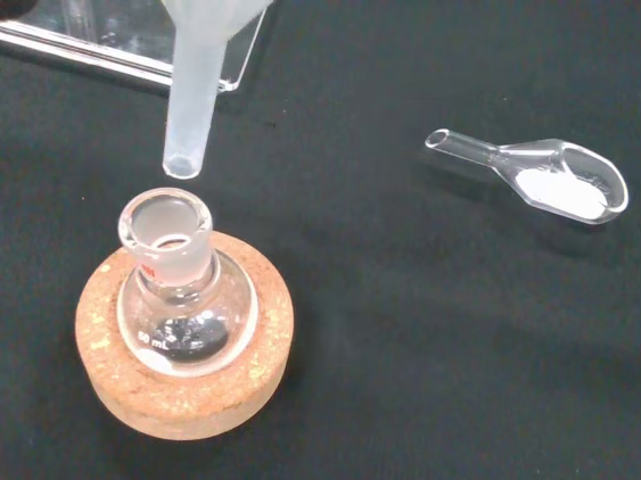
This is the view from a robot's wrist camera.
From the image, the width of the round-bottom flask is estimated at 0.05 m.
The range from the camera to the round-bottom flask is 0.28 m.
